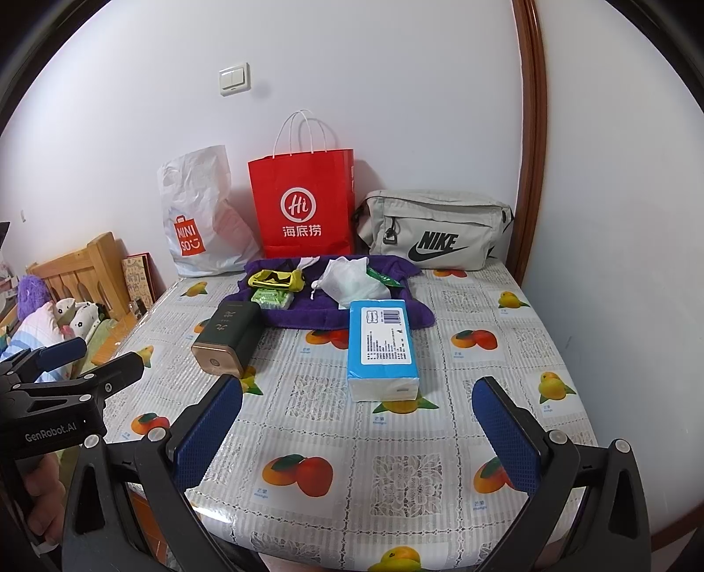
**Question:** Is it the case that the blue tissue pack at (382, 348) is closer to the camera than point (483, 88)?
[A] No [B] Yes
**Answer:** B

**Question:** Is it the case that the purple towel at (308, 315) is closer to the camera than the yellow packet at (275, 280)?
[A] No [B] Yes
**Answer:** B

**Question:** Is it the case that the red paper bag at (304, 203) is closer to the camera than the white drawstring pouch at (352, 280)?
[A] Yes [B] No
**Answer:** B

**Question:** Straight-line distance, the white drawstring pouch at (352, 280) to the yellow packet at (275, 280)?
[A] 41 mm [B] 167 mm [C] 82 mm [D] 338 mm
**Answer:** B

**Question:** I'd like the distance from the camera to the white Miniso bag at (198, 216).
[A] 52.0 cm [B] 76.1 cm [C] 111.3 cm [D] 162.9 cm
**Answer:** A

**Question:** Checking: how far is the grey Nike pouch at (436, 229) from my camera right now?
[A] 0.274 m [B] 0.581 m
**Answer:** B

